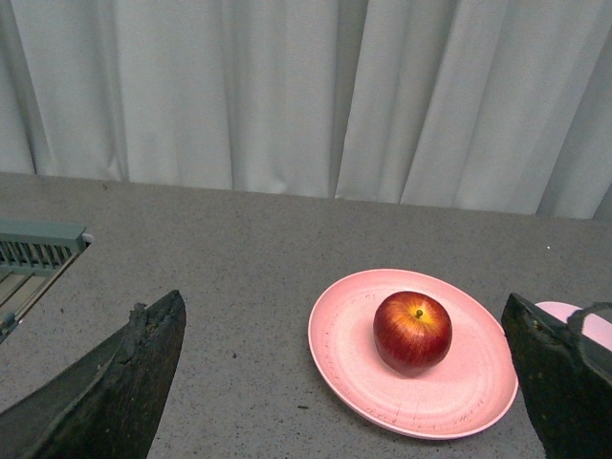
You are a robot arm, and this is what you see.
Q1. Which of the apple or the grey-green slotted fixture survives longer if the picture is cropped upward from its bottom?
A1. The grey-green slotted fixture

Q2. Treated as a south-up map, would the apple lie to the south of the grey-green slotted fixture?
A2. No

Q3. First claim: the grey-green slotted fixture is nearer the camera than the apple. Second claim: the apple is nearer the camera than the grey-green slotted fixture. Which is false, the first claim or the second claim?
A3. The first claim

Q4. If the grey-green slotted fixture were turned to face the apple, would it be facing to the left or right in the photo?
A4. Right

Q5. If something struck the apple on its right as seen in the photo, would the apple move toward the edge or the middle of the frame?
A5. The middle

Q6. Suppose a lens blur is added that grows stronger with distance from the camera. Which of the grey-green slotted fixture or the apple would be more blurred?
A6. The grey-green slotted fixture

